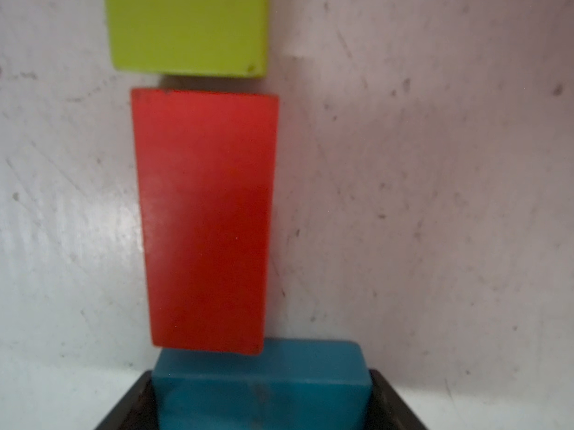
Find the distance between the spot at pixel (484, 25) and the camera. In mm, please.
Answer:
Approx. 70 millimetres.
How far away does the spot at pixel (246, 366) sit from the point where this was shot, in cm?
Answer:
Approx. 8.9 centimetres.
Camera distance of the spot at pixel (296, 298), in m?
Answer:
Approx. 0.094 metres.
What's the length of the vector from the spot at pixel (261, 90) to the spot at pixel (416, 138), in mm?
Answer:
Approx. 39 millimetres.
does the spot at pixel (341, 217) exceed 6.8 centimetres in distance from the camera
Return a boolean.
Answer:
True
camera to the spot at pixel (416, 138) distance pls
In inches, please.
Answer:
Approx. 3.1 inches.
